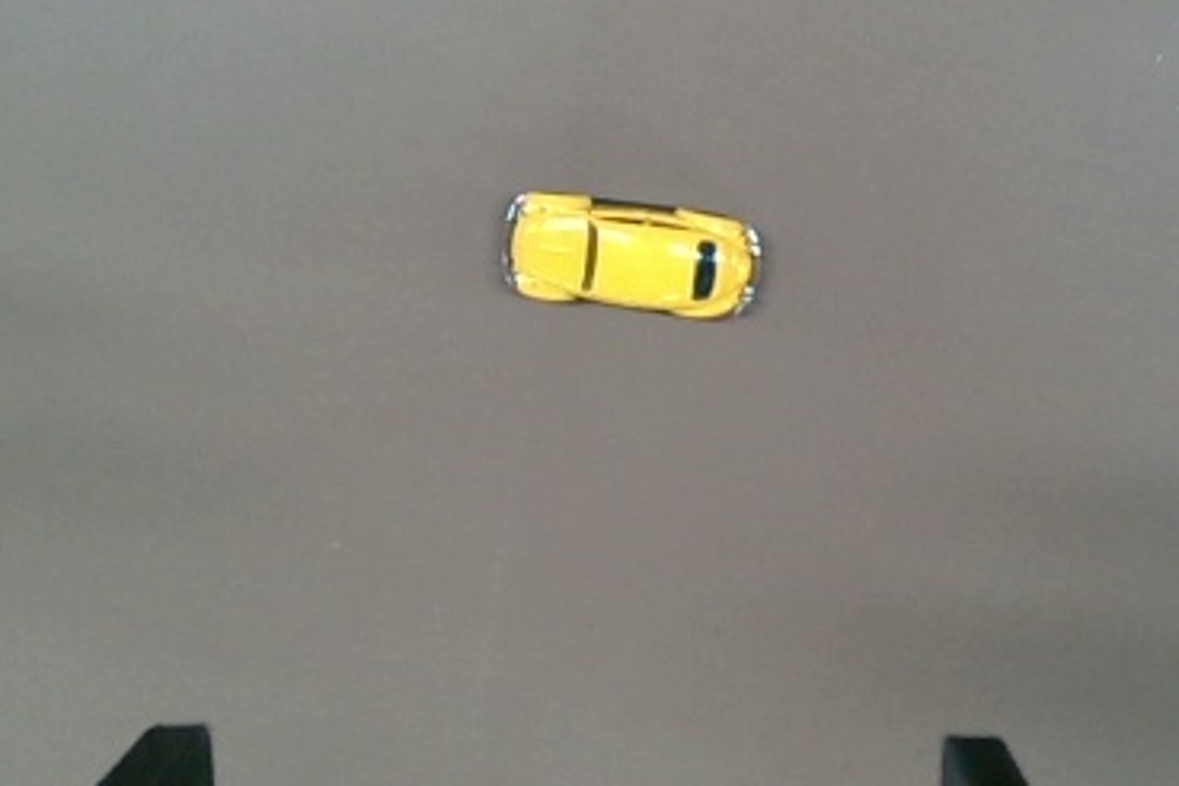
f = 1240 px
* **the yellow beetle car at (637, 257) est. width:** 4.5 centimeters
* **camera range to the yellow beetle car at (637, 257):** 52.6 centimeters
